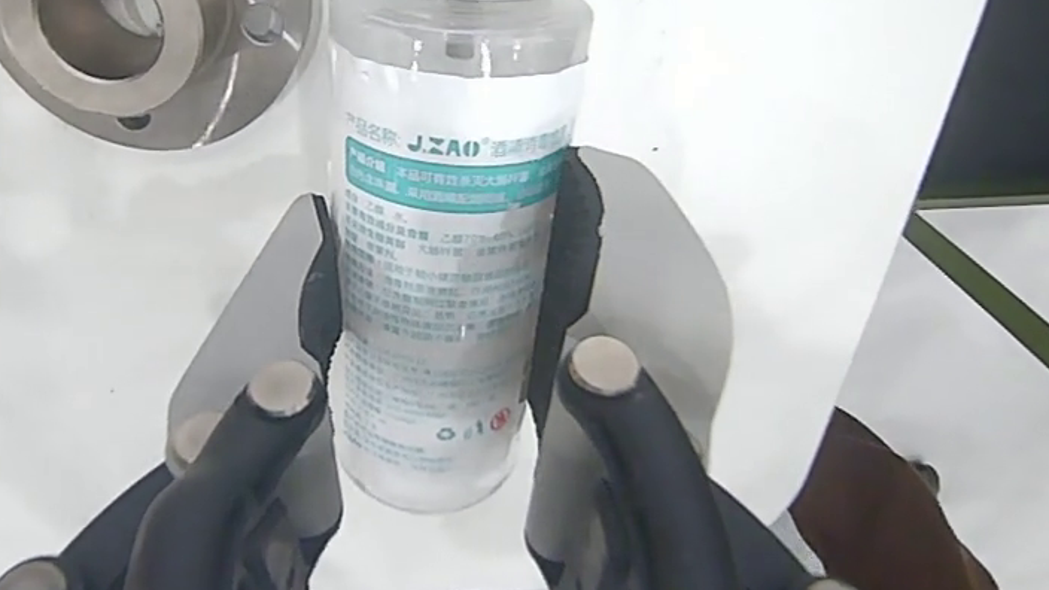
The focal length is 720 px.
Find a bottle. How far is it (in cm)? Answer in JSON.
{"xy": [461, 52], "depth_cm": 9.1}
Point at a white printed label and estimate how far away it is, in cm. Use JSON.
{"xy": [449, 167], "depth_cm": 9.9}
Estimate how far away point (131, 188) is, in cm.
14.4
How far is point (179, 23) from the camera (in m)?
0.104
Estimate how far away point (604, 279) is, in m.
0.094
